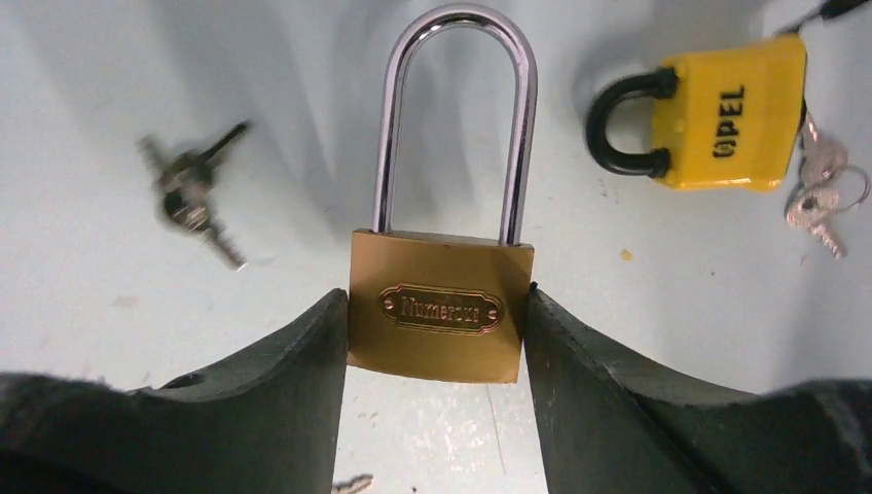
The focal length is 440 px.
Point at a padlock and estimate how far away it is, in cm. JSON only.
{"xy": [440, 285], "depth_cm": 13.2}
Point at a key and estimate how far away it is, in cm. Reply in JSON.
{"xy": [812, 206], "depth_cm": 18.4}
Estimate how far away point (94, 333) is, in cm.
16.9
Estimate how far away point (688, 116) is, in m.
0.138
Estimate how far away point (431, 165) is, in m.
0.159
